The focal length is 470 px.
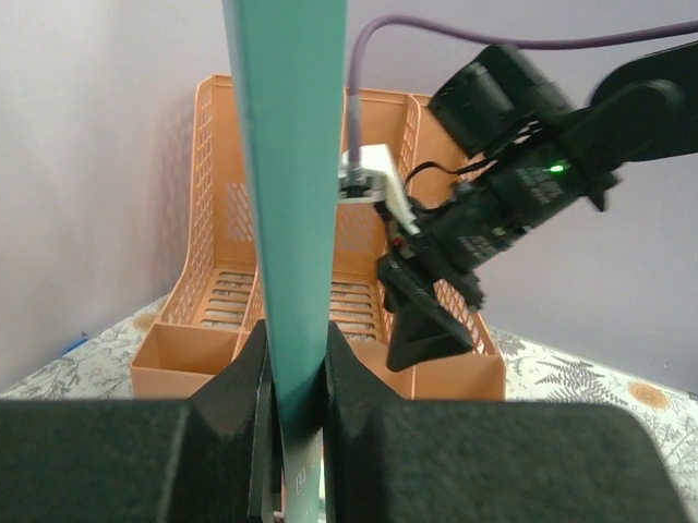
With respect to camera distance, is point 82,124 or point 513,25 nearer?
point 82,124

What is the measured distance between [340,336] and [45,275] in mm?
449

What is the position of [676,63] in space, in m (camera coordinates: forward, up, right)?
(0.264, 0.105, 0.173)

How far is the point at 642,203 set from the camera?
0.591 metres

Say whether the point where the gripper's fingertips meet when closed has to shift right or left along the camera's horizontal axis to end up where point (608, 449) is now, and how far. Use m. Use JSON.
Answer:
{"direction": "right", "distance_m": 0.033}

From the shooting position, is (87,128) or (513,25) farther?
(513,25)

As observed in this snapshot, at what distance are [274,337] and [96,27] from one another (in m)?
0.472

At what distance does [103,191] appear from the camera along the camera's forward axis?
1.598 feet

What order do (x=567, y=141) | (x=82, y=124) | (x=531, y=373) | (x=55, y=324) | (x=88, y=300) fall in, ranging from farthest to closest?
(x=531, y=373) → (x=88, y=300) → (x=55, y=324) → (x=82, y=124) → (x=567, y=141)

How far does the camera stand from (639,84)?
272 millimetres

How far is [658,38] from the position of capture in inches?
20.64

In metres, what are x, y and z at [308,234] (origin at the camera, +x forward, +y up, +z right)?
(0.072, 0.004, -0.006)

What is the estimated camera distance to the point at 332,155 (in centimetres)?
6.4

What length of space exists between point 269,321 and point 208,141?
546 millimetres

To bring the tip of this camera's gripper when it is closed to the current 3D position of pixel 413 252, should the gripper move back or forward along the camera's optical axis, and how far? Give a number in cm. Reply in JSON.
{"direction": "forward", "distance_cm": 19.2}

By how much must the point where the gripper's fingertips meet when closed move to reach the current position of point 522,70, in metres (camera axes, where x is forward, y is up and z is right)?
(0.155, 0.140, 0.123)

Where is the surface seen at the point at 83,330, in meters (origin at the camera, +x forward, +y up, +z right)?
(0.517, -0.080, -0.309)

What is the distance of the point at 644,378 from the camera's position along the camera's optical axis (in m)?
0.662

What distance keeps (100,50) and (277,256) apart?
47.6cm

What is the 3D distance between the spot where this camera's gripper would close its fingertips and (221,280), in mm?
531

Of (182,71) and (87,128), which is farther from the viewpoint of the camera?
(182,71)

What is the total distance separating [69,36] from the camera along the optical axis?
40.3cm

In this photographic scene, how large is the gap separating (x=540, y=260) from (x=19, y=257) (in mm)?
622

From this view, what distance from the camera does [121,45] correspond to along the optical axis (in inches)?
17.95

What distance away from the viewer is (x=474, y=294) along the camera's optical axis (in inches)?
14.16

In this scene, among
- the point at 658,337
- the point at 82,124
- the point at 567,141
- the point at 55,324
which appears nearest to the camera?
the point at 567,141

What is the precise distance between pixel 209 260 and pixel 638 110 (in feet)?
1.740
